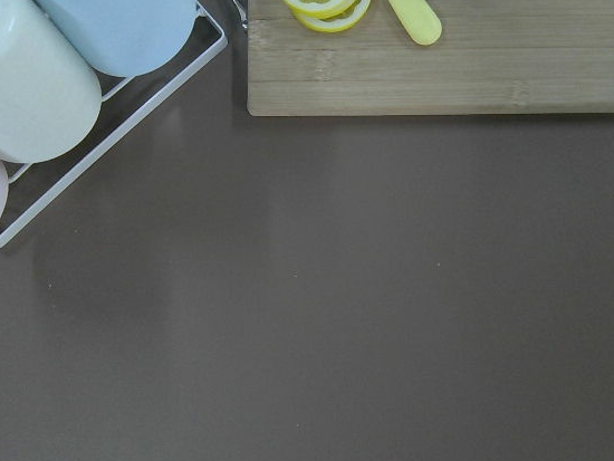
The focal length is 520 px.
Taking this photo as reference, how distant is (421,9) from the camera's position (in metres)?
0.350

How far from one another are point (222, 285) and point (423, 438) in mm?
173

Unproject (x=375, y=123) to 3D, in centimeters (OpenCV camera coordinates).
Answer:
(4.9, -7.6, 36.9)

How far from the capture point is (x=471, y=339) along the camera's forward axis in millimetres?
361

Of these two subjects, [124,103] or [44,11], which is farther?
[124,103]

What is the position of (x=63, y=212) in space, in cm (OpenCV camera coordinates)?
(-17.6, -1.3, 37.1)

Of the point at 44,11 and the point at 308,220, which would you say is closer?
the point at 44,11

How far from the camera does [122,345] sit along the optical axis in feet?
1.202

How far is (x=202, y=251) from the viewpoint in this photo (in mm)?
368

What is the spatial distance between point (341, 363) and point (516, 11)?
27.3cm

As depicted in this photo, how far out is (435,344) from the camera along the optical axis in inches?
14.23

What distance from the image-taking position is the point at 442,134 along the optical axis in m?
0.368

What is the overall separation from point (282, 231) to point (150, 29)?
0.522 feet

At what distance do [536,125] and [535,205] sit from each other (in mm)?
57

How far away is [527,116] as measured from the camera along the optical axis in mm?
367

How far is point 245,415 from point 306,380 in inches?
1.94

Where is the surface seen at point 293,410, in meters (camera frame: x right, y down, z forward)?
(-0.010, 0.124, 0.362)

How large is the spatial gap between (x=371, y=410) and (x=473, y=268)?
0.396 ft

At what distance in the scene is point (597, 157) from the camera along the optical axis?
1.195 ft

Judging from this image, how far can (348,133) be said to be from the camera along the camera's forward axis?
0.369 m
